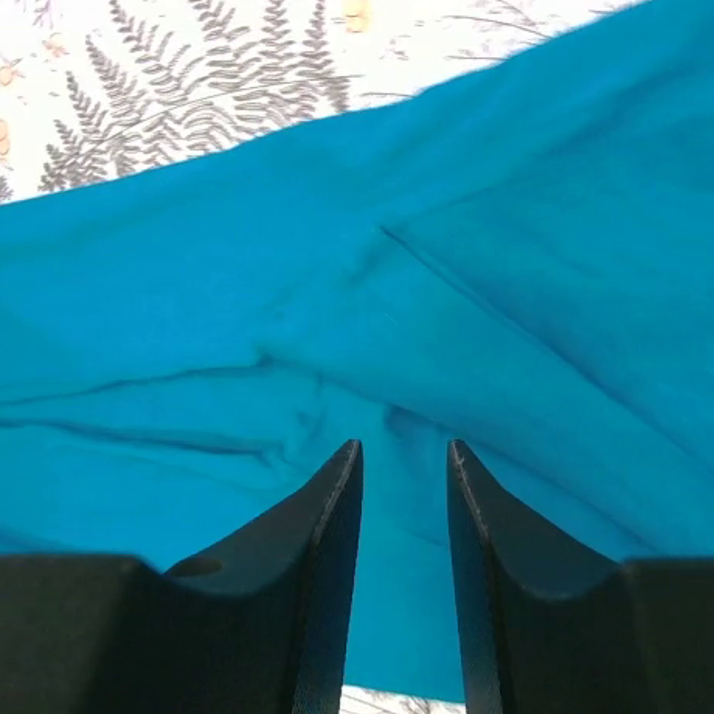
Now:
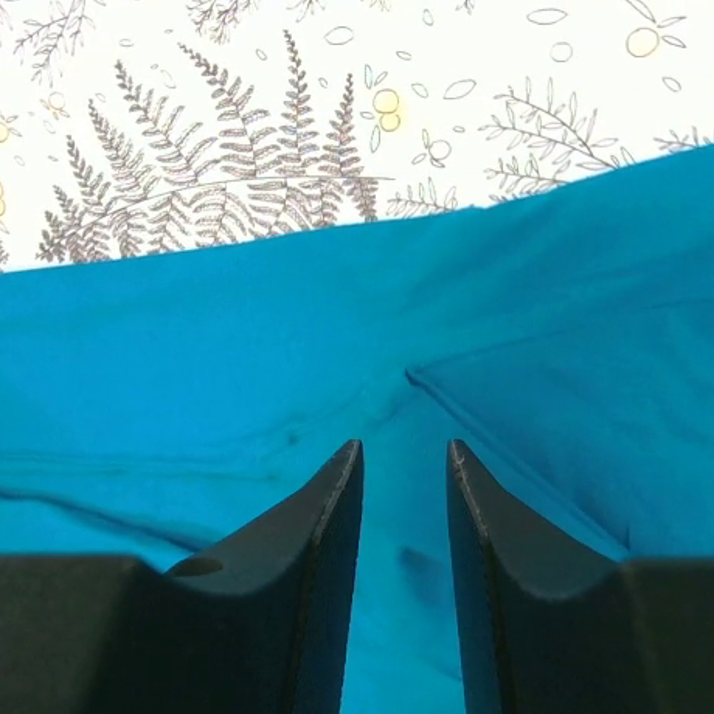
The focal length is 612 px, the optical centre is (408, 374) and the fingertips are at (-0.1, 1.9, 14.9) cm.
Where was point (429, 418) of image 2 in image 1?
[406, 272]
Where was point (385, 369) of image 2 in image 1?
[363, 231]
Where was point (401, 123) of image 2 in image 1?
[367, 23]
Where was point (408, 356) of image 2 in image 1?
[385, 218]
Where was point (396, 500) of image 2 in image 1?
[378, 361]
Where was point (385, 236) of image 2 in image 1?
[358, 124]
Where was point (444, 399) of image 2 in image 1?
[418, 252]
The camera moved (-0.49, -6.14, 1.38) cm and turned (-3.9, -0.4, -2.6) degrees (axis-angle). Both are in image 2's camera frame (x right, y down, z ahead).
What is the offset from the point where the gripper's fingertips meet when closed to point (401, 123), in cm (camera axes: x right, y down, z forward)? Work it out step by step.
Same point in image 1: (367, 23)
Lens distortion: small
With the camera's turn undone = (367, 23) rotated by (3.9, 0.4, 2.6) degrees = (387, -36)
Parallax in y = -36 - 123 = -159 px
Pixels from centre = -36 - 374 = -410 px
Depth = (focal length * move down - pixels from centre * move ahead) / parallax = (612 * (-6.14) - (-410) * 1.38) / (-159) = (-3757.68 - (-565.8)) / (-159) = -3191.88 / (-159) = 20.1 cm
Right of the camera = (x - centre x) * depth / focal length = (401 - 408) * 20.1 / 612 = -0.2 cm
Down from the camera = (y - centre y) * depth / focal length = (123 - 374) * 20.1 / 612 = -8.2 cm
From the fingertips = (right, down, depth) - fingertips = (-0.2, -8.2, 20.1) - (-0.1, 1.9, 14.9) = (-0.1, -10.1, 5.2) cm
If I closed now, would that point be between the fingertips? no
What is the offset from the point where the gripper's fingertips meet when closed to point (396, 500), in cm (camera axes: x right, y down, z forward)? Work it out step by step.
Same point in image 1: (378, 361)
Lens distortion: small
With the camera's turn undone = (378, 361) rotated by (3.9, 0.4, 2.6) degrees = (384, 318)
Parallax in y = 318 - 500 = -182 px
Pixels from centre = 318 - 374 = -56 px
Depth = (focal length * move down - pixels from centre * move ahead) / parallax = (612 * (-6.14) - (-56) * 1.38) / (-182) = (-3757.68 - (-77.28)) / (-182) = -3680.4 / (-182) = 20.2 cm
Right of the camera = (x - centre x) * depth / focal length = (396 - 408) * 20.2 / 612 = -0.4 cm
Down from the camera = (y - centre y) * depth / focal length = (500 - 374) * 20.2 / 612 = 4.2 cm
From the fingertips = (right, down, depth) - fingertips = (-0.4, 4.2, 20.2) - (-0.1, 1.9, 14.9) = (-0.3, 2.3, 5.3) cm
If I closed now, would that point be between the fingertips? no
